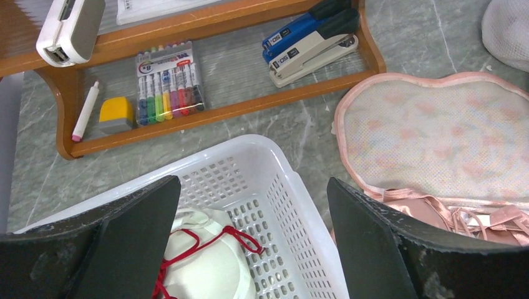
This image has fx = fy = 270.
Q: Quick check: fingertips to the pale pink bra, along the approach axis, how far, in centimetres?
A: 18.1 centimeters
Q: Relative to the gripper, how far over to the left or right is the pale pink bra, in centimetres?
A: 24.5 centimeters to the right
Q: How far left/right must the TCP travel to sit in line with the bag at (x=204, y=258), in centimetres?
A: 6.4 centimeters to the left
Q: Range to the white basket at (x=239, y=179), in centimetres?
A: 33.7 centimeters
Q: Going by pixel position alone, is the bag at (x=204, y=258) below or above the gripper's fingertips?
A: below
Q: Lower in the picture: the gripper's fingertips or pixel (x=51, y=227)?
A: pixel (x=51, y=227)
